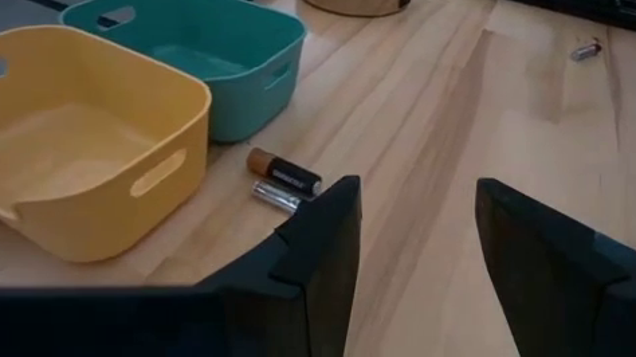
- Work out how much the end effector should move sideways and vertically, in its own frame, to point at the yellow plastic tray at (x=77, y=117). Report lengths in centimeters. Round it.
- Go 22 cm to the left and 4 cm down.
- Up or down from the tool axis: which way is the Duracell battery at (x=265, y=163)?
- In the gripper's own frame, pointing straight at the Duracell battery at (x=265, y=163) requires the gripper to move down.
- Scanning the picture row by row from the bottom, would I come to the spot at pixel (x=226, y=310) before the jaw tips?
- Yes.
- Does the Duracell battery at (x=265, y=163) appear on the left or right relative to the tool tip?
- Left, as far as I can tell.
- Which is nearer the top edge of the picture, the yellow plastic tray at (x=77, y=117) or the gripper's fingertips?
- The yellow plastic tray at (x=77, y=117) is nearer the top of the picture than the gripper's fingertips.
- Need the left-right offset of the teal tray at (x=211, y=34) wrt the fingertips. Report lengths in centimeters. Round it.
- Probably 15 cm to the left.
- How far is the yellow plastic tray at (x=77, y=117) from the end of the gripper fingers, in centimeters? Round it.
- approx 28 cm
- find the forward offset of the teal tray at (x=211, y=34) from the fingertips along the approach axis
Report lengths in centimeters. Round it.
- Approximately 27 cm.
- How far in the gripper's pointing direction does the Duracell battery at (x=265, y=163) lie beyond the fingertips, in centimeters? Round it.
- That'd be 15 cm.
